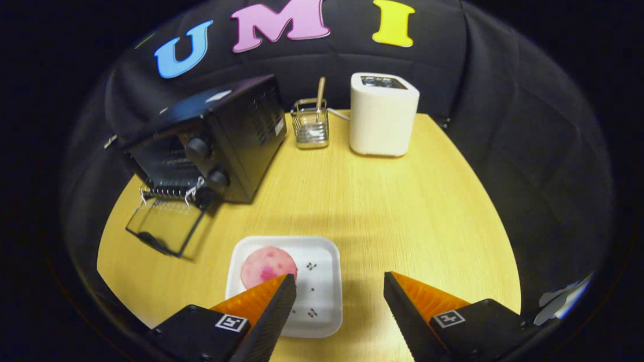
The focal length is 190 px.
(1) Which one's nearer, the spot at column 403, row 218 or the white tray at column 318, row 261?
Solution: the white tray at column 318, row 261
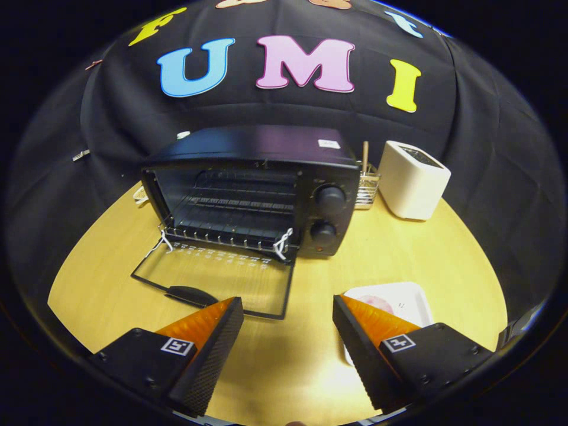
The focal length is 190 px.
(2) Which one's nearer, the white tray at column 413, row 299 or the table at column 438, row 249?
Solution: the white tray
